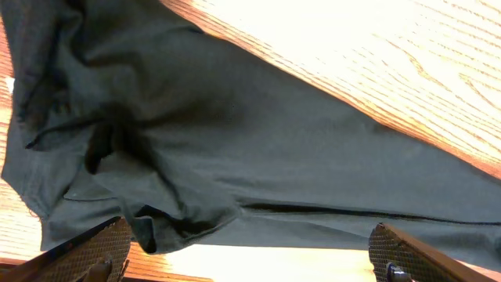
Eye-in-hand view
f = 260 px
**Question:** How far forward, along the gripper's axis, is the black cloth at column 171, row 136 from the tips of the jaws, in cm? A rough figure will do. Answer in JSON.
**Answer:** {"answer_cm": 12}

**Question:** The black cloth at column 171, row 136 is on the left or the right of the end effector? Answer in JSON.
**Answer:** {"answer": "left"}

